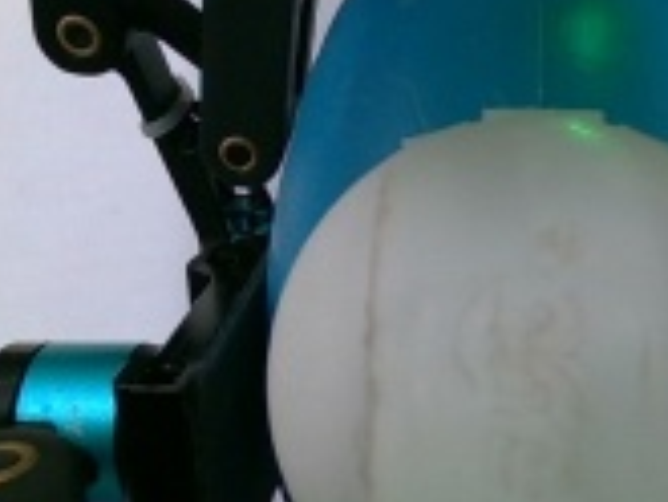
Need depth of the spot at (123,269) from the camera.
14.6 inches

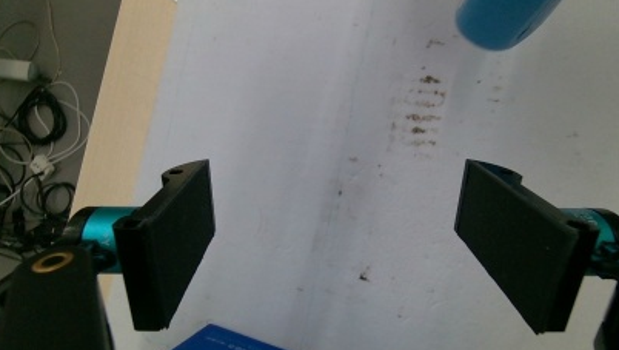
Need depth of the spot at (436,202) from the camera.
11.1 inches

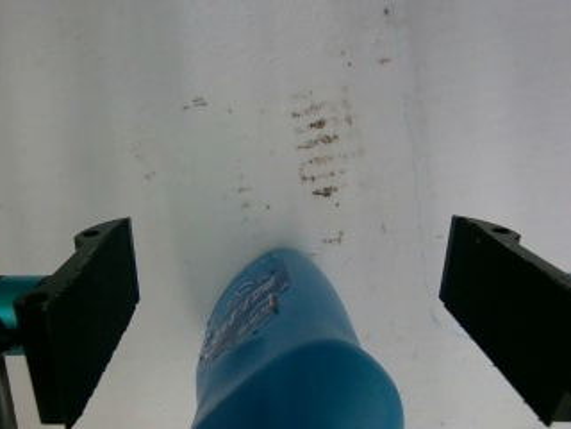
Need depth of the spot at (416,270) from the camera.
10.9 inches

